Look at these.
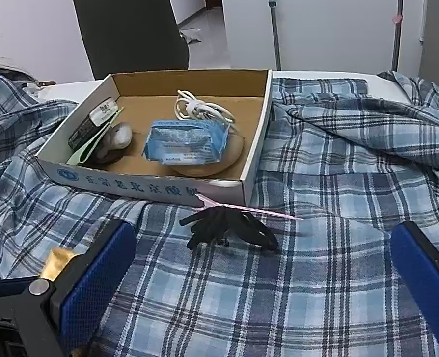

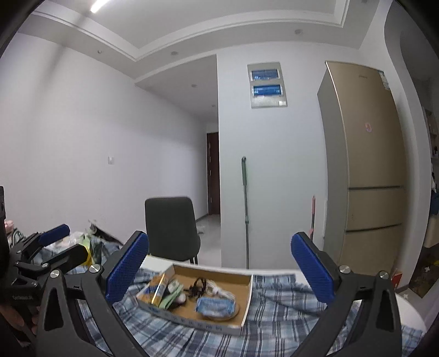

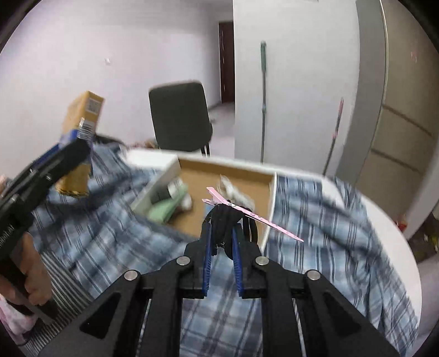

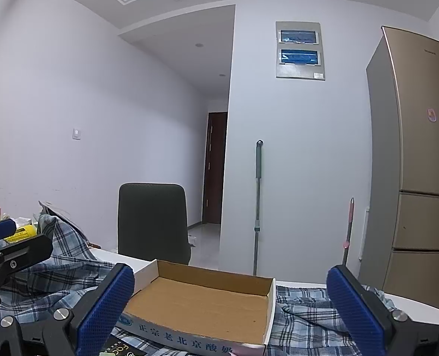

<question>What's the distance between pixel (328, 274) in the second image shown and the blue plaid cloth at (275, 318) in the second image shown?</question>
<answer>328 mm</answer>
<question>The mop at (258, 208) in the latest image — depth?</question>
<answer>1421 mm</answer>
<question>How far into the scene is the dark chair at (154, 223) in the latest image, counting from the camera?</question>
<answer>1134 mm</answer>
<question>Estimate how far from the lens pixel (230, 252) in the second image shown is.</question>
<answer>1517 mm</answer>
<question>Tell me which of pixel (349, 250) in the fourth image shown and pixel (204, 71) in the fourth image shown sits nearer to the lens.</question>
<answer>pixel (349, 250) in the fourth image shown</answer>
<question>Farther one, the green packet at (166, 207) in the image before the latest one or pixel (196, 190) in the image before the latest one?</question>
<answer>pixel (196, 190) in the image before the latest one</answer>
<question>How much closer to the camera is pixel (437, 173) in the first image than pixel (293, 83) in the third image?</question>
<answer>814 mm</answer>
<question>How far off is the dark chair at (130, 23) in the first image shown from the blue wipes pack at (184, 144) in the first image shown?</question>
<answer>946 mm</answer>
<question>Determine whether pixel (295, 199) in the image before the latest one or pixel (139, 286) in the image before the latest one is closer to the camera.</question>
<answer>pixel (139, 286) in the image before the latest one</answer>
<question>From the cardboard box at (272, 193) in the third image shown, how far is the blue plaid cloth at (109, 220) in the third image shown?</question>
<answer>347 mm</answer>
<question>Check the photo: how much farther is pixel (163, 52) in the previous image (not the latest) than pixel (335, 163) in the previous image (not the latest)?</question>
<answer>619 mm</answer>
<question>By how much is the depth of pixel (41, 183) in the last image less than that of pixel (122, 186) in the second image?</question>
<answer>516 mm</answer>
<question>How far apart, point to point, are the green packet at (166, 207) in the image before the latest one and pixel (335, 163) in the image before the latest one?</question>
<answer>1443 mm</answer>
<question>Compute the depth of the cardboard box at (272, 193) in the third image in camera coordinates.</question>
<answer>317 mm</answer>
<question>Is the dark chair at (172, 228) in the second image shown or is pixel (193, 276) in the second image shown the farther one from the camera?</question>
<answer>the dark chair at (172, 228) in the second image shown</answer>
